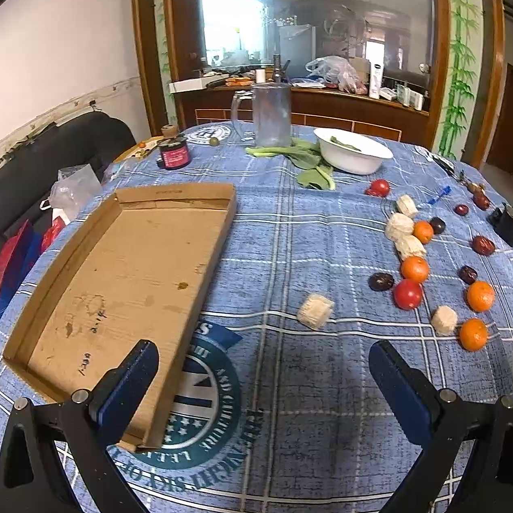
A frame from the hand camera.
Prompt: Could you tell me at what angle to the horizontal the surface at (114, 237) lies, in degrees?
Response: About 1 deg

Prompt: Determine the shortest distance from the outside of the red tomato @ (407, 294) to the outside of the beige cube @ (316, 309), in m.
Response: About 0.068 m

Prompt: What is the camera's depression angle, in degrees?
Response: About 45 deg

